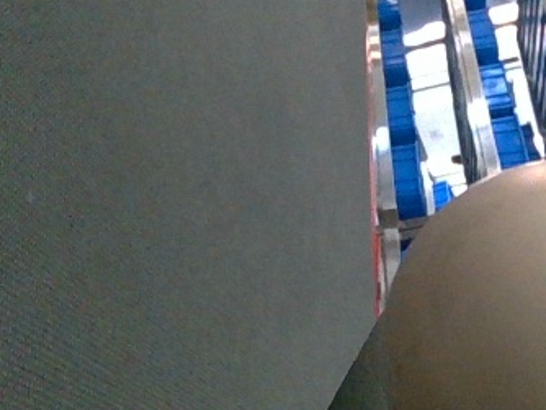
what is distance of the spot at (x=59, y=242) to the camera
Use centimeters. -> About 24.5 cm
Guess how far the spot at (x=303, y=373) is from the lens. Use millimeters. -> About 440 mm
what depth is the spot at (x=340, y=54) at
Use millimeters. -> About 752 mm
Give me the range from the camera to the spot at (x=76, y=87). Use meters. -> About 0.273 m
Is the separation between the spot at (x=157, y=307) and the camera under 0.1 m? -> No
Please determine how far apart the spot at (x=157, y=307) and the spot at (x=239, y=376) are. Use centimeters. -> About 8.1 cm
